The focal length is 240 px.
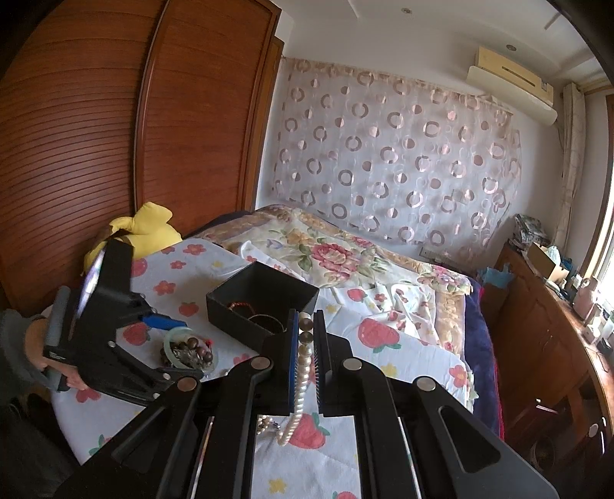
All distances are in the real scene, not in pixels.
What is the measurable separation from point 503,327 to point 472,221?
0.921m

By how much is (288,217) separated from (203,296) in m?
1.061

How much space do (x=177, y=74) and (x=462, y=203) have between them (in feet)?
6.927

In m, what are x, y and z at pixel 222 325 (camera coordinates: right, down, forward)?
(-0.122, 0.097, 0.323)

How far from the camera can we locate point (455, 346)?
736 mm

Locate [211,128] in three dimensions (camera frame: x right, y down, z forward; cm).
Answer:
(-46.3, -63.9, 96.8)

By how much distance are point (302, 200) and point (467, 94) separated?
1882 millimetres

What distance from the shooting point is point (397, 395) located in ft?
0.222

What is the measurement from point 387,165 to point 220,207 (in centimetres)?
139.1

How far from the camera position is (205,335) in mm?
317

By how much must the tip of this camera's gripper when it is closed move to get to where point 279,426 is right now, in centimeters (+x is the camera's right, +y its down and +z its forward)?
(-3.1, 15.3, 8.8)

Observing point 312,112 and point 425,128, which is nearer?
point 425,128

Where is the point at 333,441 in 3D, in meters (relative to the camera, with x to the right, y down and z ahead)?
(0.032, 0.210, 0.211)

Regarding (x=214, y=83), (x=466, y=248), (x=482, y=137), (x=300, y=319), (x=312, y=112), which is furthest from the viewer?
(x=312, y=112)

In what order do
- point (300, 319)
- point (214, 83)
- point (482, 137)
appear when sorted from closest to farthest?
point (300, 319), point (214, 83), point (482, 137)

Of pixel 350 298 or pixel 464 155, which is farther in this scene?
pixel 464 155

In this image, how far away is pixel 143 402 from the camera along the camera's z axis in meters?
0.142

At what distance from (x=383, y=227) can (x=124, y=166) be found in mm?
1971

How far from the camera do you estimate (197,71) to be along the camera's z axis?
27.82 inches

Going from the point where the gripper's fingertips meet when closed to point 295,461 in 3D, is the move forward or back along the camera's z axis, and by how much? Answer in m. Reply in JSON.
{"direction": "forward", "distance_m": 0.054}

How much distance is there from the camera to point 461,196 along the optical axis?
1617mm

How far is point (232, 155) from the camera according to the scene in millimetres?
1197

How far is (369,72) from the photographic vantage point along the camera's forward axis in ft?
5.015

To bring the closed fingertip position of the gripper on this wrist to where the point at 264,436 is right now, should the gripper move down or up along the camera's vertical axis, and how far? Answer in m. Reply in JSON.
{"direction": "down", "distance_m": 0.161}

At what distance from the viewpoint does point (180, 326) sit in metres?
0.257

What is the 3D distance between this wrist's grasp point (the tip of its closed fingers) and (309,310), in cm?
23.5

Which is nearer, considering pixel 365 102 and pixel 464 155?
pixel 464 155
